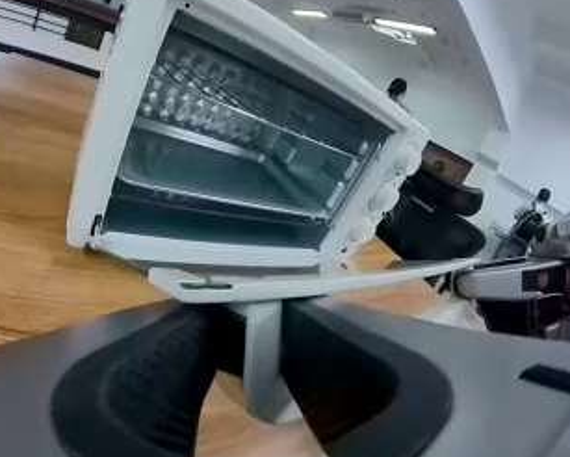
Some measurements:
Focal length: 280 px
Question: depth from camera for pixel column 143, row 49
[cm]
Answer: 14.8 centimeters

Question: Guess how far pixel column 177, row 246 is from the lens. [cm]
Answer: 29.6 centimeters

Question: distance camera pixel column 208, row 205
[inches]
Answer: 13.1 inches

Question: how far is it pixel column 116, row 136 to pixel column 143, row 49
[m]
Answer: 0.071 meters

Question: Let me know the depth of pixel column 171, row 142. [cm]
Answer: 39.7 centimeters

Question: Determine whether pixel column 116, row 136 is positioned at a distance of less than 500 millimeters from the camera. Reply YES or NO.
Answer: YES

